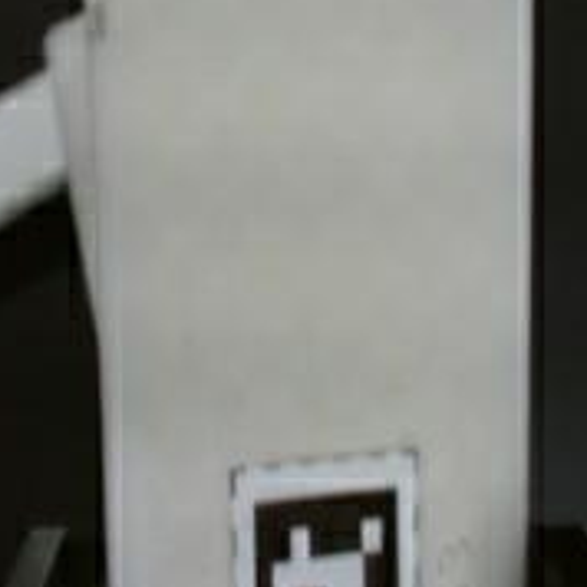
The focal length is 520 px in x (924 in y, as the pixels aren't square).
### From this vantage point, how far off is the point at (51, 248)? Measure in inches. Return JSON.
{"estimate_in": 8.9}

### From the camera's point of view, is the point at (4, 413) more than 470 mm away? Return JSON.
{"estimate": false}

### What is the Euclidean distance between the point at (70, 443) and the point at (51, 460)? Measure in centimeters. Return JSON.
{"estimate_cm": 1.0}

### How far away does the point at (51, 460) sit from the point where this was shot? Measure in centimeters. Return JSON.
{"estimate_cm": 23.2}

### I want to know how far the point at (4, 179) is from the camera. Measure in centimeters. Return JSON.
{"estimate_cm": 19.5}

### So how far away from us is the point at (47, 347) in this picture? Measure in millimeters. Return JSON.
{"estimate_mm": 229}

